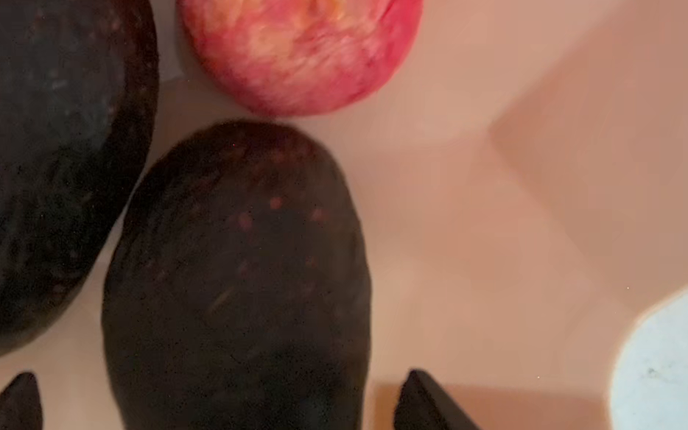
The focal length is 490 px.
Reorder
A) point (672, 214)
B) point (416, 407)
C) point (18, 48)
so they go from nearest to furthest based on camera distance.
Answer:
point (18, 48), point (416, 407), point (672, 214)

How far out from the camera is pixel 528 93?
13.7 cm

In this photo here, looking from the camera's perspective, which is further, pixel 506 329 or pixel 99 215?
pixel 506 329

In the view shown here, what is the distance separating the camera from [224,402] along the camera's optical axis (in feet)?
0.283

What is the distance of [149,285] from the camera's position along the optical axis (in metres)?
0.089

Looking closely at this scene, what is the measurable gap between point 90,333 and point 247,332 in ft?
0.223

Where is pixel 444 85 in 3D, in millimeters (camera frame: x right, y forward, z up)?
(26, 140, 33)

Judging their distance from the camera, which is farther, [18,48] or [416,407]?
[416,407]

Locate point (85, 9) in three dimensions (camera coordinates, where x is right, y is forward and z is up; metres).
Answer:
(-0.046, 0.078, 0.034)

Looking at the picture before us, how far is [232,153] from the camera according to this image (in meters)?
0.097

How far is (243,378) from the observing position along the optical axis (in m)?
0.087

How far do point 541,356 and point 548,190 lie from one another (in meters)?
0.036

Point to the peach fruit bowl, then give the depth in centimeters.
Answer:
[577, 149], 13.4 centimeters

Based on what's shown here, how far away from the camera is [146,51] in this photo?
0.091 m

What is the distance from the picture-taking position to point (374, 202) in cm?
14.7

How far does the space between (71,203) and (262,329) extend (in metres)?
0.040

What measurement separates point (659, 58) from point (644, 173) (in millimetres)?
23

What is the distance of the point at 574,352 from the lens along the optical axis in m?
0.136
